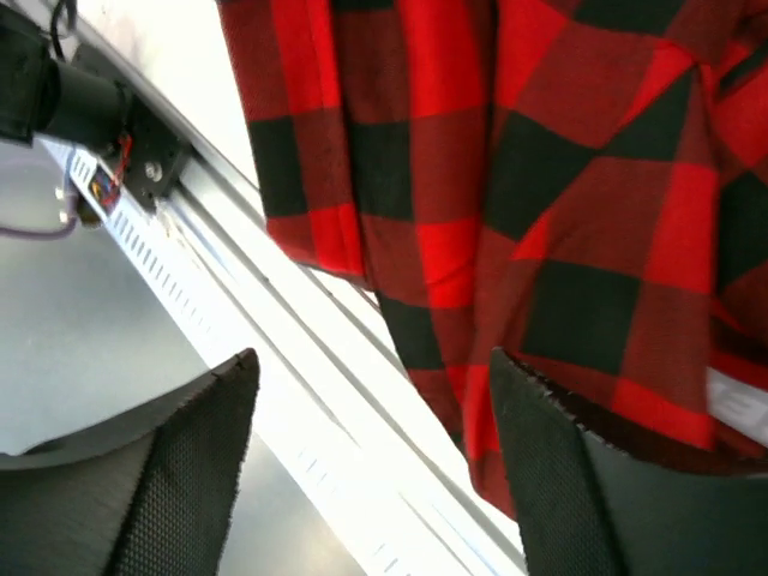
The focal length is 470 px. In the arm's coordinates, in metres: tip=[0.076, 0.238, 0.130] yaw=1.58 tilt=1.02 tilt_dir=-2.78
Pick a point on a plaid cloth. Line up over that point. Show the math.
Plaid cloth: pixel (537, 173)
Going straight down, the gripper lands at: (447, 345)
Gap right in the image: about 0.043 m
Gap up in the image: about 0.065 m
Image right, in the arm's axes = (cos(yaw), sin(yaw)) = (cos(1.58), sin(1.58)) = (-0.009, 1.000)
Image up, in the arm's axes = (-sin(yaw), cos(yaw)) = (-1.000, -0.009)
Move = gap right * image right + gap up * image up = 0.043 * (-0.009, 1.000) + 0.065 * (-1.000, -0.009) = (-0.065, 0.042) m
Target = tip + move = (0.076, 0.238) + (-0.065, 0.042) = (0.011, 0.280) m
Distance to move = sqrt((-0.065)^2 + 0.042^2) = 0.077 m
Lined up to begin with (within 0.02 m)? 0.077 >= 0.02, so no
